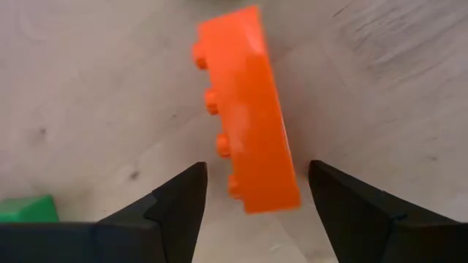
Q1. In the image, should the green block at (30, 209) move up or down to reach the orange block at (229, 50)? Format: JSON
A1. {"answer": "up"}

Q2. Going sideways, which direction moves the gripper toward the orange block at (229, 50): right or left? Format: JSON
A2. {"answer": "left"}

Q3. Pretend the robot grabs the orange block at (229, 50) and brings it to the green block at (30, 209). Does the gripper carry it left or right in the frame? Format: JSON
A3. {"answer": "left"}

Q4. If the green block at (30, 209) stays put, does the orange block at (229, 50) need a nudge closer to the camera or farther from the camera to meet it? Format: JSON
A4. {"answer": "farther"}

